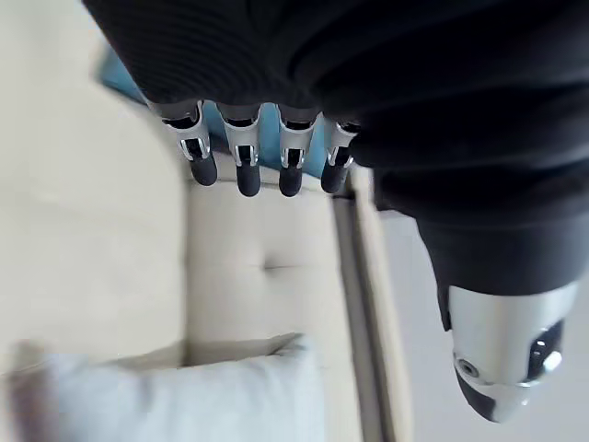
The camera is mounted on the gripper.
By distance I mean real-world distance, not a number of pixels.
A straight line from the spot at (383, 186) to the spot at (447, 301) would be 5.1 cm long.
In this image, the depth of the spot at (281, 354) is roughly 48.6 cm.
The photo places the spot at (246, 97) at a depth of 8.8 cm.
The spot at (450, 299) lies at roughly 9.8 cm from the camera.
